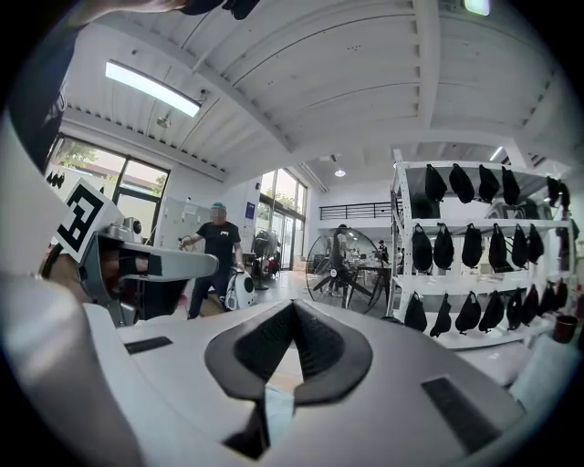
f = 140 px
- Which has more distance from the camera: the spot at pixel column 349, row 222 or the spot at pixel column 221, row 181?
= spot at pixel column 349, row 222
- At what distance from the camera does the spot at pixel column 406, row 313 appear (metres)? Number only.
= 0.60
- Please report the distance between the lens and the spot at pixel column 166, row 237. Measure in metres. Number only.
= 1.75
